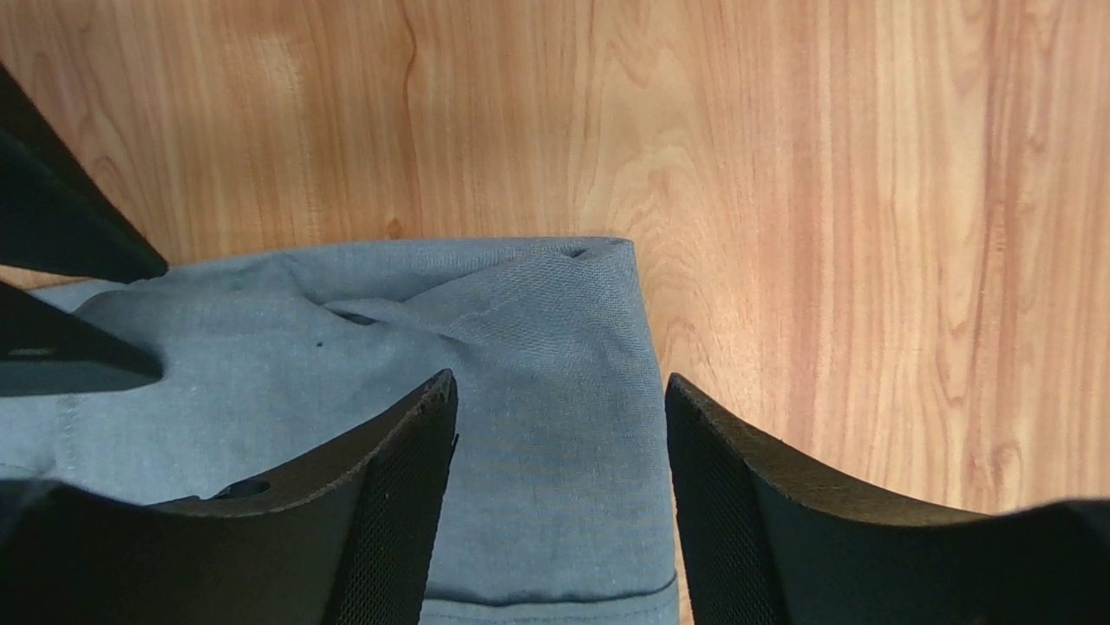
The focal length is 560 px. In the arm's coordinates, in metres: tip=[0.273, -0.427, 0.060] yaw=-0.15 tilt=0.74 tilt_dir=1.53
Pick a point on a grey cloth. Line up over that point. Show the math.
Grey cloth: at (298, 335)
Going straight down, the gripper lands at: (572, 360)
Error right in the image ~ -0.090 m
Error up in the image ~ 0.008 m
Image right, in the arm's axes = (cos(yaw), sin(yaw)) = (cos(-0.15), sin(-0.15)) = (0.989, -0.149)
Image up, in the arm's axes = (-sin(yaw), cos(yaw)) = (0.149, 0.989)
Move = error right * image right + error up * image up = -0.090 * (0.989, -0.149) + 0.008 * (0.149, 0.989) = (-0.088, 0.021) m
New position = tip + move = (0.273, -0.427) + (-0.088, 0.021) = (0.185, -0.406) m
Length of the move = sqrt((-0.088)**2 + 0.021**2) = 0.090 m
Lined up before the move (within 0.02 m)? 0.090 >= 0.02, so no
